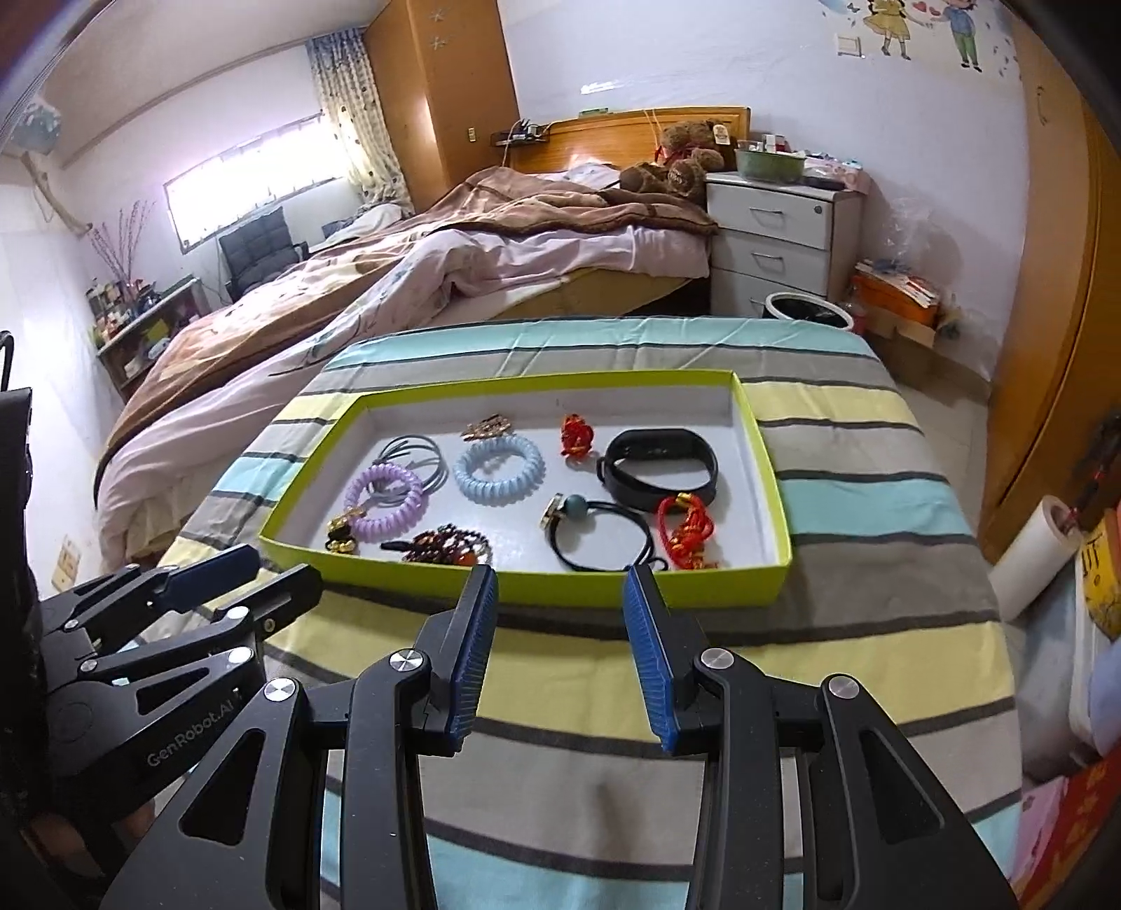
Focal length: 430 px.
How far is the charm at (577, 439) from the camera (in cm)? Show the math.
Real span ≈ 2.7 cm
Opposite edges: (577, 414), (577, 459)
Span in pixels = 459 - 414 = 45 px
Depth = focal length × real span / span in pixels = 430 × 2.7 / 45 = 25.8 cm
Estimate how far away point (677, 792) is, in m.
0.12
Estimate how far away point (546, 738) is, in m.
0.15
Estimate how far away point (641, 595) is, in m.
0.10
